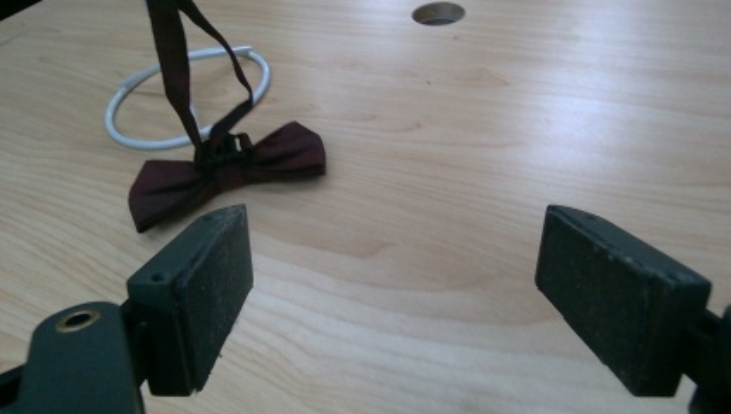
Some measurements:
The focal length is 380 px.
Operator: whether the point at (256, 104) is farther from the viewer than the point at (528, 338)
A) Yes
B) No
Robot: A) Yes
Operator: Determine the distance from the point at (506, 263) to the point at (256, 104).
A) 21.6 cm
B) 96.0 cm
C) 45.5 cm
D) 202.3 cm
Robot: A) 21.6 cm
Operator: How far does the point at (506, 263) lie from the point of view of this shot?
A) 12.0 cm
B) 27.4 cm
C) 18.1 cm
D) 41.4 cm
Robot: C) 18.1 cm
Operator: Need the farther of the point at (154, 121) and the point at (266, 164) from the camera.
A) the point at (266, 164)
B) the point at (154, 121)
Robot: B) the point at (154, 121)
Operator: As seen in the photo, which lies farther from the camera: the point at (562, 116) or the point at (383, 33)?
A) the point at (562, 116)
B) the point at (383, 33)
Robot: B) the point at (383, 33)
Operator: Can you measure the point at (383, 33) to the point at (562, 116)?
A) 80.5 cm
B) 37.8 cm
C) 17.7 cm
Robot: C) 17.7 cm
